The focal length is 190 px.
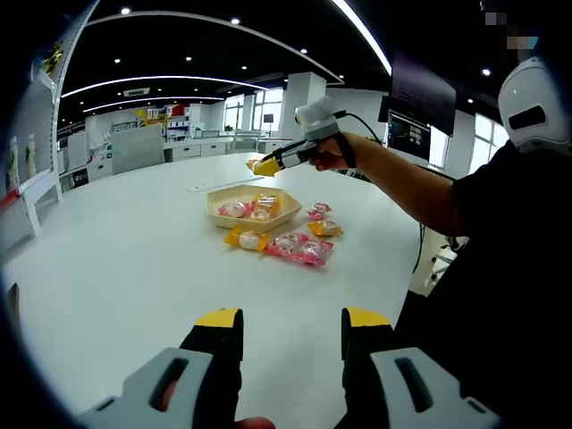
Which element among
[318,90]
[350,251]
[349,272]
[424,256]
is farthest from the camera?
[318,90]

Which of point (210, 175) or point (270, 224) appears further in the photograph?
point (210, 175)

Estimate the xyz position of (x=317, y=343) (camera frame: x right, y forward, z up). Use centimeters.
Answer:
(2.6, 15.9, -12.8)

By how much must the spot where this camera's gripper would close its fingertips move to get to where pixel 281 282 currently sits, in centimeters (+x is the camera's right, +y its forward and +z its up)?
(-1.2, 11.3, -3.5)

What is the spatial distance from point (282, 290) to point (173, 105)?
25.491ft

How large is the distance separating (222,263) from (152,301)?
120 mm

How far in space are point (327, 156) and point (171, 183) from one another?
0.536m

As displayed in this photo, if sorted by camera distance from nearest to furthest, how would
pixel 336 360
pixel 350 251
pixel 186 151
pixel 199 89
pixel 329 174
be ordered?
pixel 336 360
pixel 350 251
pixel 329 174
pixel 186 151
pixel 199 89

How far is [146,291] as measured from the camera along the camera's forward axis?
0.570 feet

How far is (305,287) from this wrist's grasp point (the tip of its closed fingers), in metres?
0.119

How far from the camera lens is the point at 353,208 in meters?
0.510

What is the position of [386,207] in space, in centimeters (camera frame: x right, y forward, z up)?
(30.8, 55.8, 3.3)

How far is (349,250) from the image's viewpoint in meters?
0.321

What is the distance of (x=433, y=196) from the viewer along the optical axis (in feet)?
0.924

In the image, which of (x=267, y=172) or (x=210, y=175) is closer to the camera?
(x=267, y=172)

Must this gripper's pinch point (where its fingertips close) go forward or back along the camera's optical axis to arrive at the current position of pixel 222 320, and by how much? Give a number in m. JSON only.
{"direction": "back", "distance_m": 0.038}

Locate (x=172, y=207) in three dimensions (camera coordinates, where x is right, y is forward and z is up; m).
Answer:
(-0.290, 0.395, 0.025)

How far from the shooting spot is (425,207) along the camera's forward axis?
0.968ft

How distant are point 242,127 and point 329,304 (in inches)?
264.80

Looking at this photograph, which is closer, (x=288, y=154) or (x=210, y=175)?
(x=288, y=154)

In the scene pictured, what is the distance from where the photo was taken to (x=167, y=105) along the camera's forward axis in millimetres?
5022

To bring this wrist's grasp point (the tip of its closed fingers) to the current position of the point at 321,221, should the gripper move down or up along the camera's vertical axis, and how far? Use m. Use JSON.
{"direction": "up", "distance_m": 0.044}

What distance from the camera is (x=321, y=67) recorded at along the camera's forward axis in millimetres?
3189

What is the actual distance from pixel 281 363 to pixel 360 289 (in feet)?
0.488

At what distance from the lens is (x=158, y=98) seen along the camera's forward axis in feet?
14.727

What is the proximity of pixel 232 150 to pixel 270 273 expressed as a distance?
2735 mm

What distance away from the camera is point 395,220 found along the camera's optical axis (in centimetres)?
47.3
